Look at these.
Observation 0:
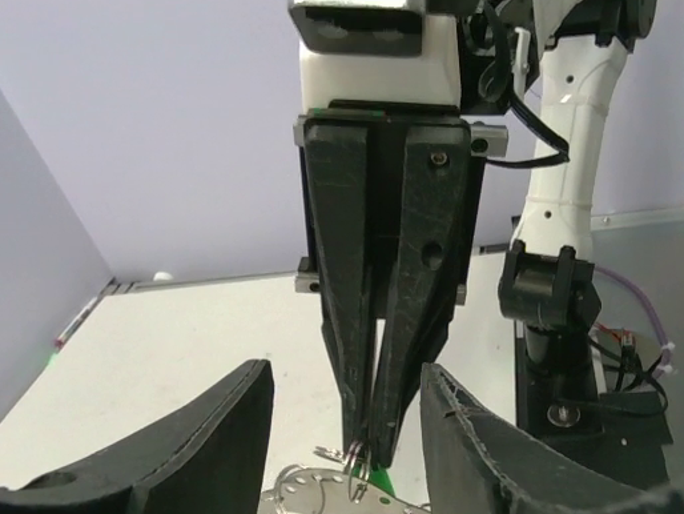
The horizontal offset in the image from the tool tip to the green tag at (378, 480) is 1.1 centimetres right.
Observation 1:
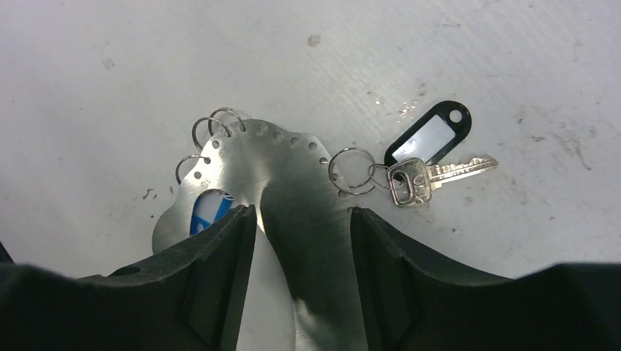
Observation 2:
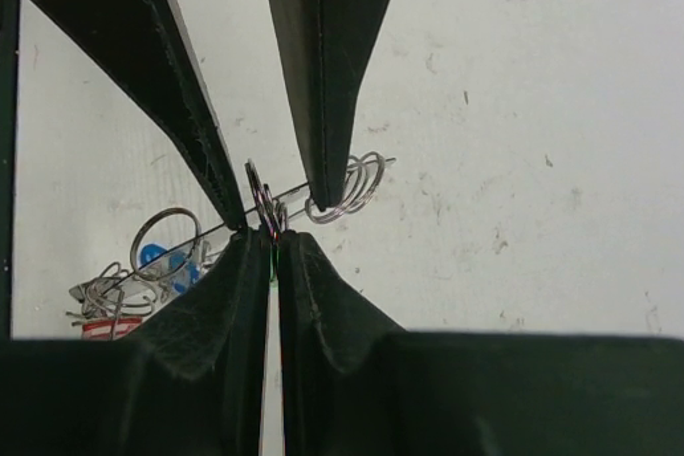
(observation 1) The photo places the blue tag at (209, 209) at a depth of 17.4 centimetres.
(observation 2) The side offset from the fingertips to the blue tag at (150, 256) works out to 8.1 centimetres left.
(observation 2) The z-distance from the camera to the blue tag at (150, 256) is 36.1 centimetres.
